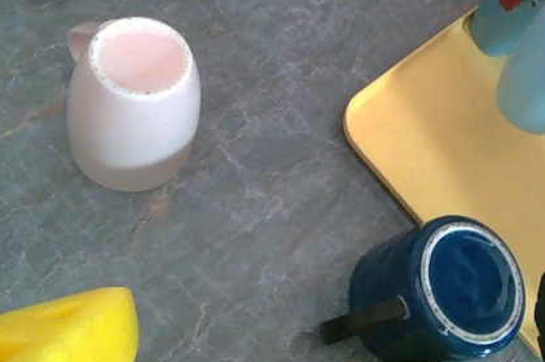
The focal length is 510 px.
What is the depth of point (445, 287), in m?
0.295
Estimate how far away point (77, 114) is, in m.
0.284
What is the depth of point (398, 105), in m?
0.454
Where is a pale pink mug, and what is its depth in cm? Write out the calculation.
Pixel: (133, 102)
Edges: (67, 104), (200, 104)
Span in the image = 200 - 67 = 133 px
Physical span ~ 7.3 cm
Distance from the camera = focal length * physical span / span in the image = 510 * 7.3 / 133 = 28.0 cm
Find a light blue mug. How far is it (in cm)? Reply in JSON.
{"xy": [543, 96], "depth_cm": 37.2}
